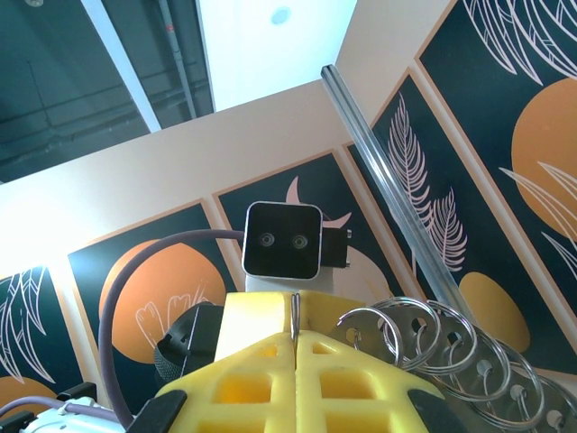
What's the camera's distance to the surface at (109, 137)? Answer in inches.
109 inches

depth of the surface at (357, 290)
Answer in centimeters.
82 centimeters

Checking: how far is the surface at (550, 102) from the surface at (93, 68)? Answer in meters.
2.91 meters

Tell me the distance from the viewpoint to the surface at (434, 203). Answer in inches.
31 inches

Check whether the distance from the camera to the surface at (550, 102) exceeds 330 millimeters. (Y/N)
Y

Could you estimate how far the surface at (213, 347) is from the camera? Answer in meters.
0.17 meters

